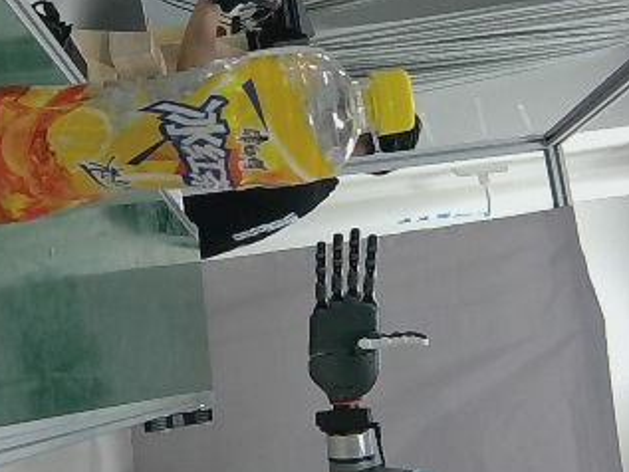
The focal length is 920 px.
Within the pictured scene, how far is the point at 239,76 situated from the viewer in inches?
16.29

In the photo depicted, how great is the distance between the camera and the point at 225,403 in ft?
5.972

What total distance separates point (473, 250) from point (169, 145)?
1.513 m

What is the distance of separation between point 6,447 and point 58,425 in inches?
4.27

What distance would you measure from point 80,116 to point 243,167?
7.8 centimetres

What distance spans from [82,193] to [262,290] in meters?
1.447

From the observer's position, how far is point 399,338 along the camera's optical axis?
1.420m

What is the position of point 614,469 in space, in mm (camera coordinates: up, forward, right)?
(-439, 1799, 564)

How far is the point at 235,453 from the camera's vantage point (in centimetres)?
180.4

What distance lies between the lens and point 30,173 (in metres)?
0.408

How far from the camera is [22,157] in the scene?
40.5 centimetres

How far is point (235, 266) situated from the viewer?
73.82 inches

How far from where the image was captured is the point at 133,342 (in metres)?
0.877

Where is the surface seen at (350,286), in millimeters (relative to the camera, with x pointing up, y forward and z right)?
(-80, 1481, 56)

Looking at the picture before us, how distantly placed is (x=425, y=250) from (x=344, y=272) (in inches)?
14.68

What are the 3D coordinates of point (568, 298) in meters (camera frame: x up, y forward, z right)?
(-0.122, 1.858, 0.501)

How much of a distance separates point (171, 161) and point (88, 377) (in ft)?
0.976

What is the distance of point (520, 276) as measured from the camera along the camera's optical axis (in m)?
1.863
